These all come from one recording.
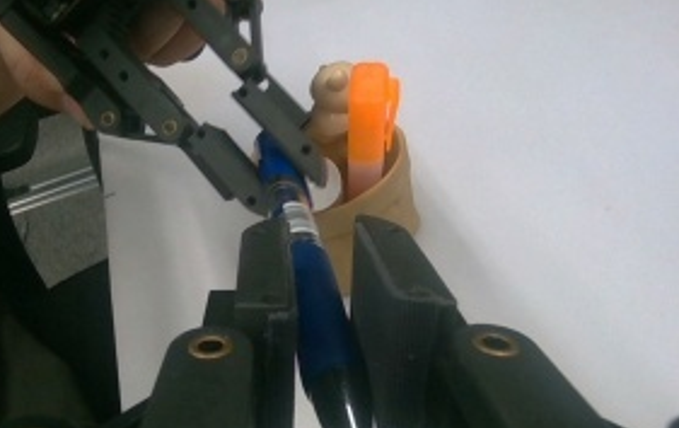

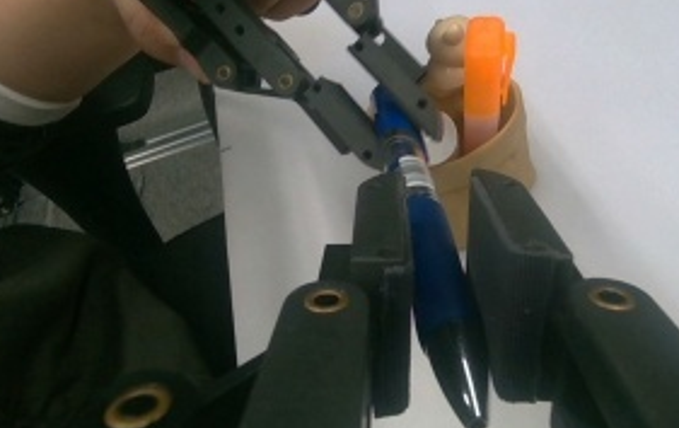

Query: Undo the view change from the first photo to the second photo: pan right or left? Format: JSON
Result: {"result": "right"}
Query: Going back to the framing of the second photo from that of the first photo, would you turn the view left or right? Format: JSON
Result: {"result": "left"}
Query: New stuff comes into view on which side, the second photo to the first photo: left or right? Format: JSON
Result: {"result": "right"}
